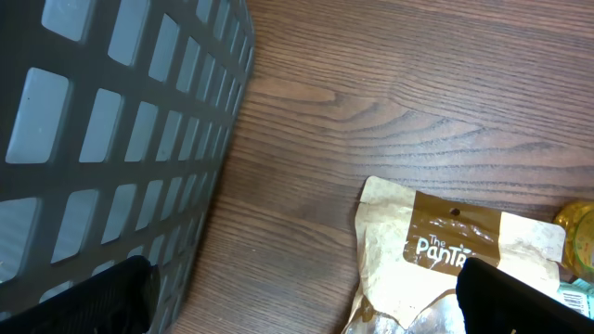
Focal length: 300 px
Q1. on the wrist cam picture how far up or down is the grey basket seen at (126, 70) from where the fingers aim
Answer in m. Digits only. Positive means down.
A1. -0.056

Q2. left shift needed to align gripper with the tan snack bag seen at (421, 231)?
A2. nope

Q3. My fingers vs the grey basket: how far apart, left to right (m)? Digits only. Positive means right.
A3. -0.063

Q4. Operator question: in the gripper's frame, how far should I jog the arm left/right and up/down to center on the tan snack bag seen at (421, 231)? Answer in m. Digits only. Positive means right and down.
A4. [0.099, 0.079]

